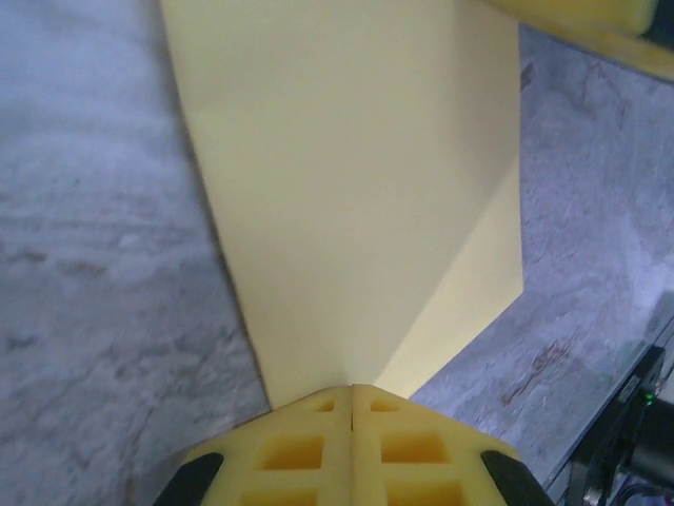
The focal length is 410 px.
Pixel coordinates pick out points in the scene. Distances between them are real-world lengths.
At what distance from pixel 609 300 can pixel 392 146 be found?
216mm

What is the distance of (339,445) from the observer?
0.066 meters

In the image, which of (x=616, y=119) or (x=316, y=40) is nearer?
(x=316, y=40)

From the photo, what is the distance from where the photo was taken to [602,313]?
0.772ft

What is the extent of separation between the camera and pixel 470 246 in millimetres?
118

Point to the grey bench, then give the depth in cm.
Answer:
(96, 265), 5.4 cm

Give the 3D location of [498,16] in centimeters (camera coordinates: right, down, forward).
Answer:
(4.0, -6.0, 10.4)

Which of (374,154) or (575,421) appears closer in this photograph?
(374,154)

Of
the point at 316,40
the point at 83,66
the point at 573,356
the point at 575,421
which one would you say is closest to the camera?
the point at 83,66

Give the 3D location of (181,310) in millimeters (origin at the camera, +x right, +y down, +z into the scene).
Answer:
(-25, 9, 63)

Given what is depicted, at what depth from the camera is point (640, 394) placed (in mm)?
322

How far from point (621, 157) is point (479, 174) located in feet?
0.429

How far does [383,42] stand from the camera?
7.9 centimetres

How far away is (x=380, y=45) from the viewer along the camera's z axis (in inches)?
3.12

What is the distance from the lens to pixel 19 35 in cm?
4.4

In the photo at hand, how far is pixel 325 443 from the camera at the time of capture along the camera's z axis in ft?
0.220

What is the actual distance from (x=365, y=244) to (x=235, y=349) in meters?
0.034

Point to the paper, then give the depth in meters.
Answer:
(348, 190), 0.081 meters

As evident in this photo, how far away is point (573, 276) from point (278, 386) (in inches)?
6.22
